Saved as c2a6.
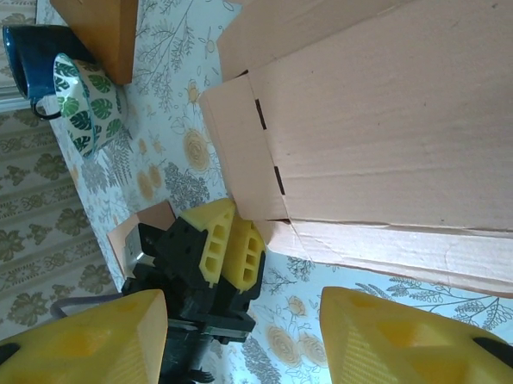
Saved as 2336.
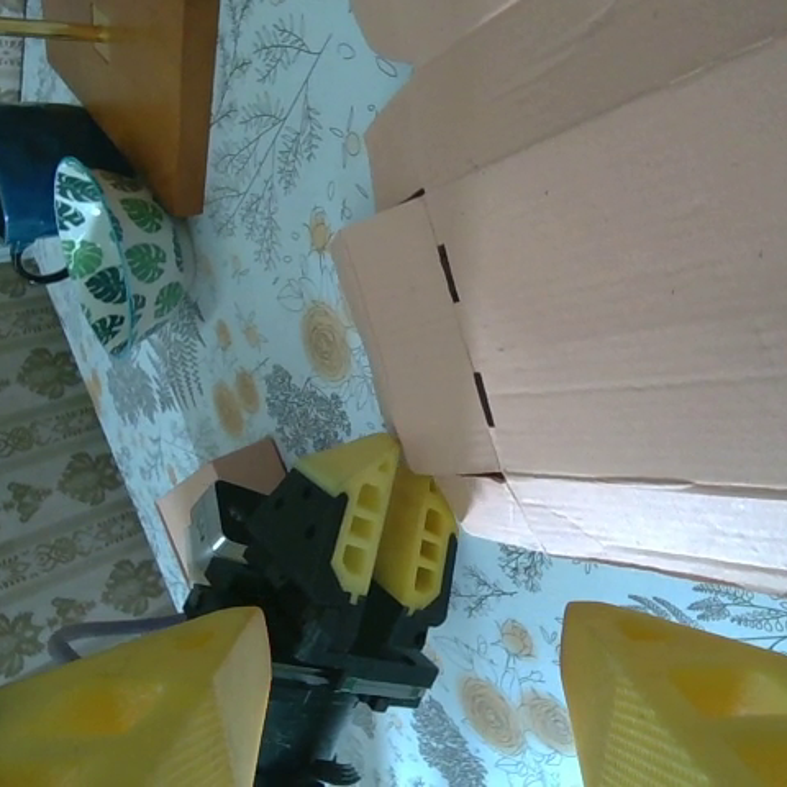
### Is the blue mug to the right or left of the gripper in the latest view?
left

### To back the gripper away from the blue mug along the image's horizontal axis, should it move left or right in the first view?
right

